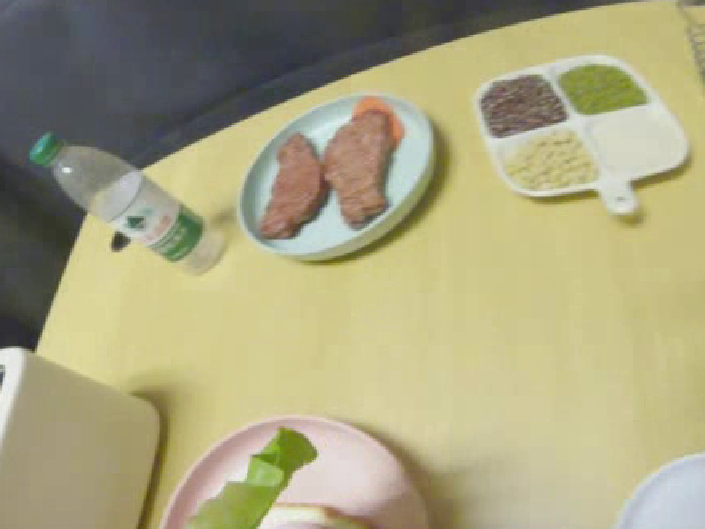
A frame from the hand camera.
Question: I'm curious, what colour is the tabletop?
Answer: The tabletop is yellow.

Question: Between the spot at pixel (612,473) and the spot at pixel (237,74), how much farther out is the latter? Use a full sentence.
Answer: The spot at pixel (237,74) sits deeper in the scene than the spot at pixel (612,473), by 48.0 cm.

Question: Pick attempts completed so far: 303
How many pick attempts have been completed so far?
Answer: So far, 303 pick attempts have been completed.

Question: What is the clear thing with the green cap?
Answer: It is a plastic bottle.

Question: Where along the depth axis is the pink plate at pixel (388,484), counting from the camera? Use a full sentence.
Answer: The pink plate at pixel (388,484) lies at roughly 30.0 cm from the camera.

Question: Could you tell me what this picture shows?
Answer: A yellow table holds a plate with two pieces of meat, a plastic bottle, a divided white tray of beans or grains, a pink plate with a leaf of lettuce, and a white appliance at the edge.

